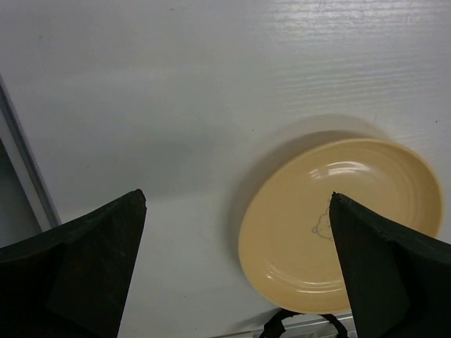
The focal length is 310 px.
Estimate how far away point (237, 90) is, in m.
0.24
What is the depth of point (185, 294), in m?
0.32
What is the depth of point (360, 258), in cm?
10.8
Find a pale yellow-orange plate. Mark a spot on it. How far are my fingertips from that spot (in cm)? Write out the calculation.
Where the fingertips would meet: pixel (239, 200), depth ≈ 14.9 cm
Pale yellow-orange plate: pixel (290, 261), depth ≈ 31.7 cm
Forward = object depth − fingertip depth = 31.7 − 14.9 = 16.8 cm
Right of the fingertips ≈ 4.5 cm
Down from the fingertips ≈ 8.5 cm
Total distance = √(forward² + right² + down²) = √(16.8² + 4.5² + 8.5²) = 19.4 cm
